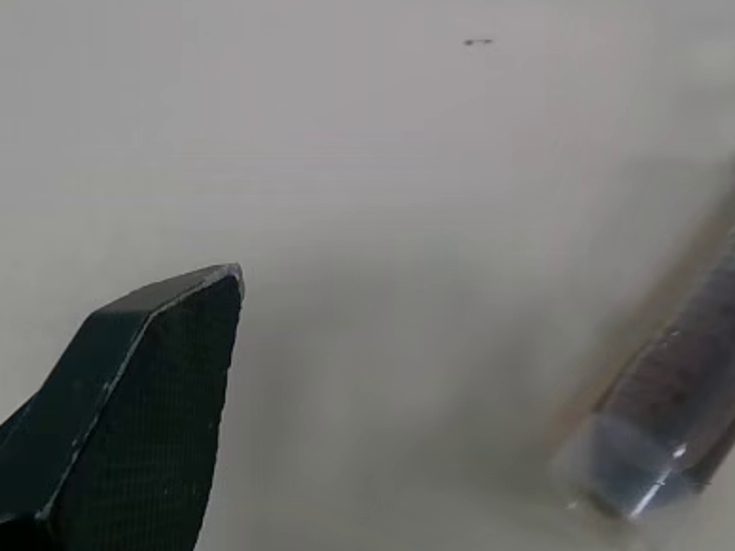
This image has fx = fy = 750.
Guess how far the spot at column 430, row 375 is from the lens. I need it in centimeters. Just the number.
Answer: 18.2
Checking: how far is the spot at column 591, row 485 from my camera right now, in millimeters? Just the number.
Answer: 141
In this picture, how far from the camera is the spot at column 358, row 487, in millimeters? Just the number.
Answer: 166
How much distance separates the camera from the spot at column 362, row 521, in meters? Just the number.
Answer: 0.160
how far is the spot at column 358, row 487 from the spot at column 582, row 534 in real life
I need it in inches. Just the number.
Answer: 1.9
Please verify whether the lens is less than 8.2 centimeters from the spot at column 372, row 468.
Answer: No
